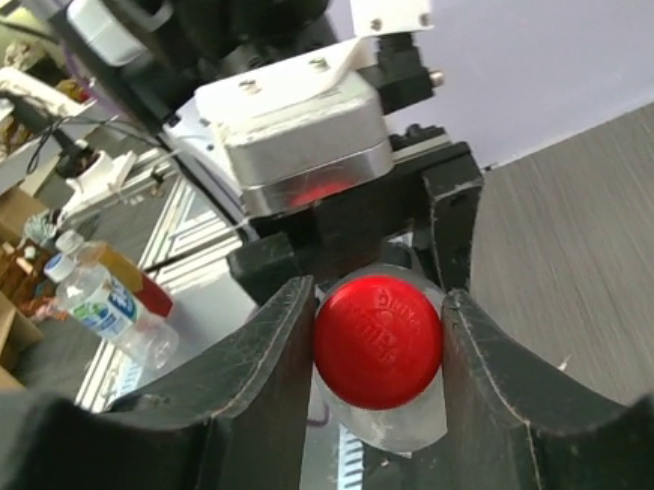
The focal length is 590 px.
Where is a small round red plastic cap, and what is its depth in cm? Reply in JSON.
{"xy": [378, 332], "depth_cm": 13.4}
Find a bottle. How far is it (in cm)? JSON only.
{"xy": [90, 292], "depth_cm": 72.6}
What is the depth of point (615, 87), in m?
0.77
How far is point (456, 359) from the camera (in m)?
0.11
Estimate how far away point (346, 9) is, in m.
0.71
